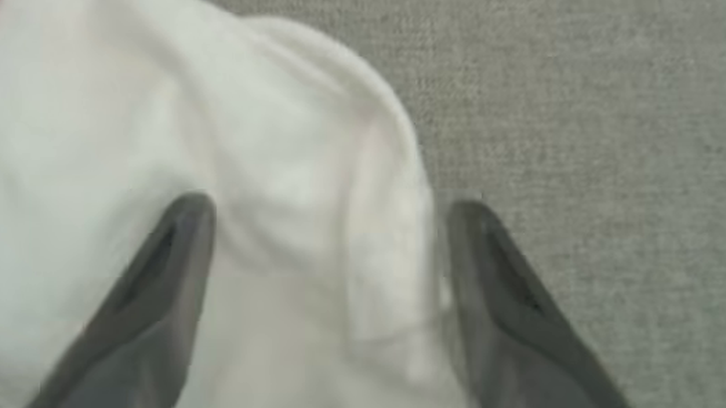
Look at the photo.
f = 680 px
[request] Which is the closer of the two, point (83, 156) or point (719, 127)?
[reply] point (83, 156)
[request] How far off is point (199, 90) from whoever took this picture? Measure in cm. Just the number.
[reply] 11.1
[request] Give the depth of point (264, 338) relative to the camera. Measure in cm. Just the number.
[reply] 11.4
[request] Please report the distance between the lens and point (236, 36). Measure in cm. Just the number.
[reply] 11.6
